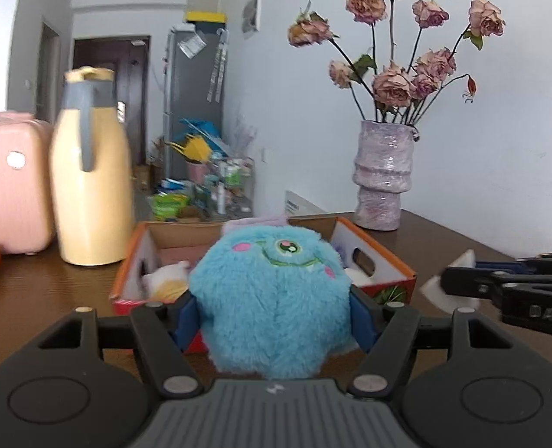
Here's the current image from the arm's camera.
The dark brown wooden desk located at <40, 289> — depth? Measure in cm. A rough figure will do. 37 centimeters
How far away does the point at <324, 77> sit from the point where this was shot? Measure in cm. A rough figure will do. 125 centimeters
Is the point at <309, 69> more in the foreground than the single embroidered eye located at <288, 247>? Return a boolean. false
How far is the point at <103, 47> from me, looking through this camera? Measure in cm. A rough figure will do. 356 centimeters
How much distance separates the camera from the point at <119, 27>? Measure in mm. 3507 millimeters
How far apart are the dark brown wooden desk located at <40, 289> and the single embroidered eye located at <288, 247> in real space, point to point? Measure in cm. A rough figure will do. 42 centimeters
